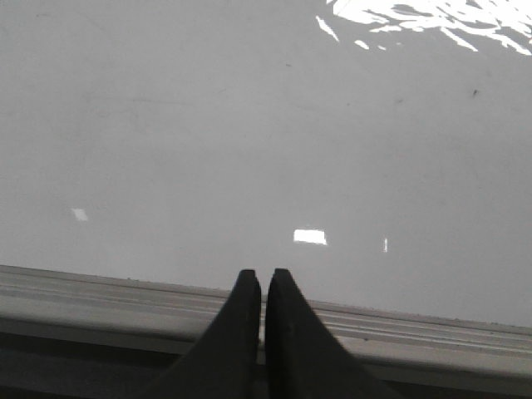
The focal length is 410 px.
Prompt: In this picture, the rail at column 99, row 291 is left of the gripper or right?
Response: left

Prompt: Estimate depth: the rail at column 99, row 291. Answer in inches.
Response: 6.6in

